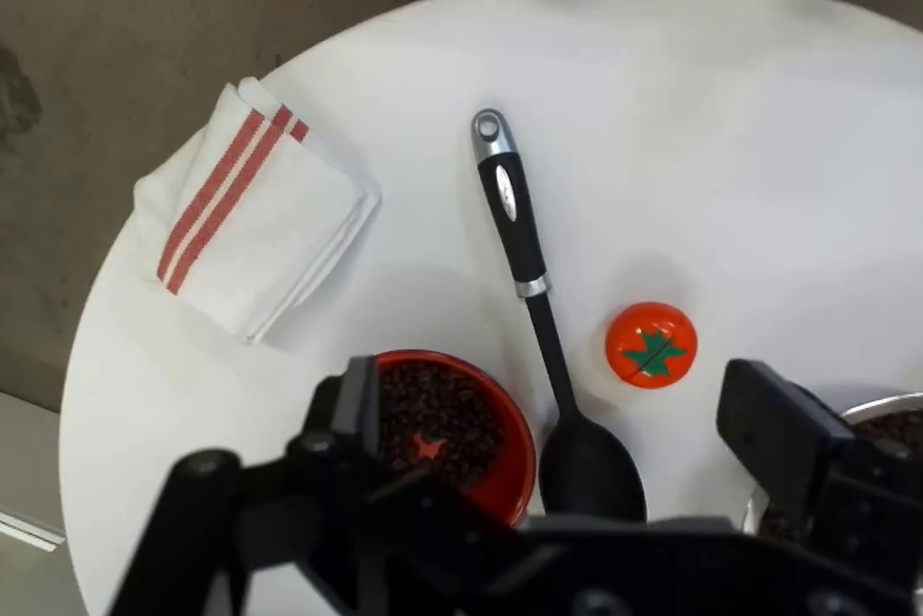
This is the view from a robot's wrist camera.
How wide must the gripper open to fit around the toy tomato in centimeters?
5.8cm

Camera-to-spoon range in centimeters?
44.2cm

